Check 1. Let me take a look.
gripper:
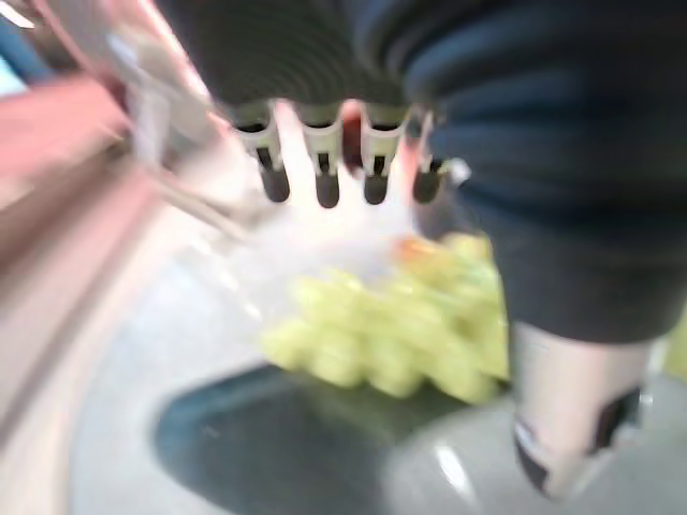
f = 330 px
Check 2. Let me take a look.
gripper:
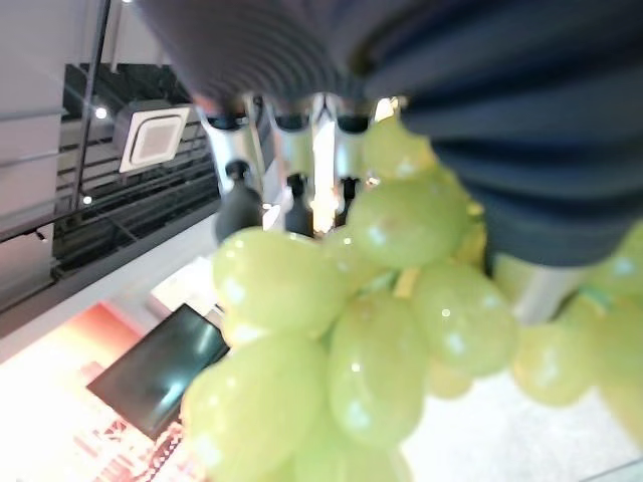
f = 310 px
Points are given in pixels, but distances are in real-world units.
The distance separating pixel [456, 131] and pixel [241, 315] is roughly 6.7 centimeters.
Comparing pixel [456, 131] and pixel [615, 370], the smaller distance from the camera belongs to pixel [456, 131].
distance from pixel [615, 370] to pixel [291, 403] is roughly 9.3 centimeters
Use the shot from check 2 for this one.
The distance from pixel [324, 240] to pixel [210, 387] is 5.2 centimeters.
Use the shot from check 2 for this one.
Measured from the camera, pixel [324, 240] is 10.1 centimeters away.
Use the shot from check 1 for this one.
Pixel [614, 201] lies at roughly 4.5 centimeters from the camera.
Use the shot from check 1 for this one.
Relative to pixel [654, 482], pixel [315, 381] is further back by 7.8 centimeters.
